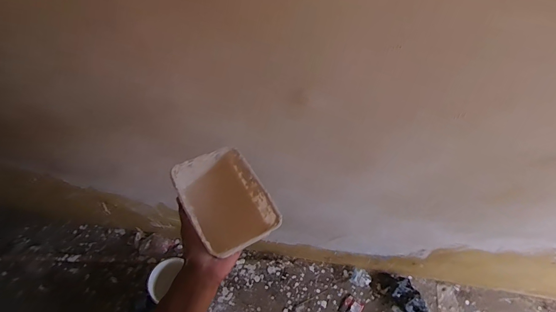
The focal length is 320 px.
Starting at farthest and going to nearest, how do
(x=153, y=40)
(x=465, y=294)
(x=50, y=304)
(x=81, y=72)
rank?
1. (x=465, y=294)
2. (x=50, y=304)
3. (x=81, y=72)
4. (x=153, y=40)

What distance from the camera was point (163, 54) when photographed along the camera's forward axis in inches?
21.08

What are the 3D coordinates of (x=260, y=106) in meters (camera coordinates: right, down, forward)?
(-0.032, -0.093, 0.604)

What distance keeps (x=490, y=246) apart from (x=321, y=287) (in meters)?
0.711

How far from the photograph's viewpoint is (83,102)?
0.654 metres

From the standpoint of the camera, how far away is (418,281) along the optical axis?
1505 mm

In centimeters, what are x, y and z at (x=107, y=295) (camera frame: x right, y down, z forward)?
(-71.4, 58.4, 134.4)

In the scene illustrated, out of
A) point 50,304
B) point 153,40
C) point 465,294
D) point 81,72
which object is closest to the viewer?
point 153,40

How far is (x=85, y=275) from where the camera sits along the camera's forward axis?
4.451 feet

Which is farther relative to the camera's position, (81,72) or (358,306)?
(358,306)

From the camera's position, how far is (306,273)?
147.7 centimetres

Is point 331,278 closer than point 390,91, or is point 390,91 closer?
point 390,91

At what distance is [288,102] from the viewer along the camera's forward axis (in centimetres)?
59.4

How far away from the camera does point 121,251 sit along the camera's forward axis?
1.418 metres

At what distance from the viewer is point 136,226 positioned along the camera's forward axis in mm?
1479

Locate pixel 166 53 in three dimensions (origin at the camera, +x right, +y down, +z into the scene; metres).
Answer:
(-0.185, -0.171, 0.534)

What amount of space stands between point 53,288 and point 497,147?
5.307ft

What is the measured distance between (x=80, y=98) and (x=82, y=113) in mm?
54

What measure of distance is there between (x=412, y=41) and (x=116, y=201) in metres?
1.049

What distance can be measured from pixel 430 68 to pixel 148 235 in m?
1.363

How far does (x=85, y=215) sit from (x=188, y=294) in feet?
3.910

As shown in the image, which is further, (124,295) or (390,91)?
(124,295)

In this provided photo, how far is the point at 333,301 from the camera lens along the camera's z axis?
1.421 metres
